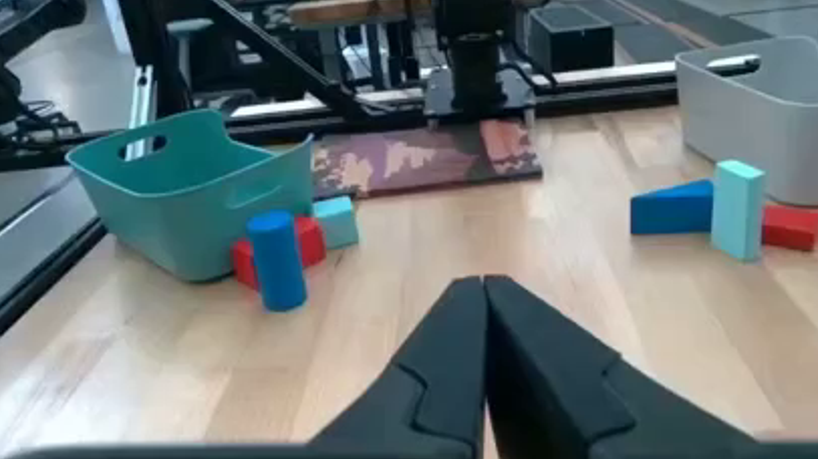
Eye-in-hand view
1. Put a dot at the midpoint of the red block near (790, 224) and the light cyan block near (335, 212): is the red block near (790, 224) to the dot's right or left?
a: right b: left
a: right
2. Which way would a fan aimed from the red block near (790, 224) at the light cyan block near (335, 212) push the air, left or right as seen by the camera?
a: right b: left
b: left
